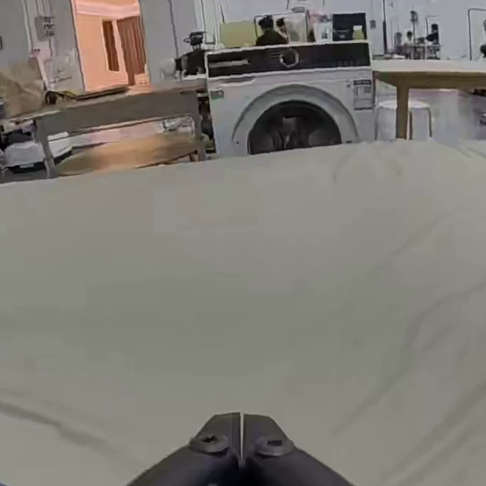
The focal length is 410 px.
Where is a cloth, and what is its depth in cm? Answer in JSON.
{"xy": [426, 311], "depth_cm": 39.8}
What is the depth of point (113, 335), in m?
0.420
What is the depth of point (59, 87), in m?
1.783
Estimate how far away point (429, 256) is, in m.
0.495
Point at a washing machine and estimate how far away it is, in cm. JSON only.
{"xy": [305, 93], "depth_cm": 137.8}
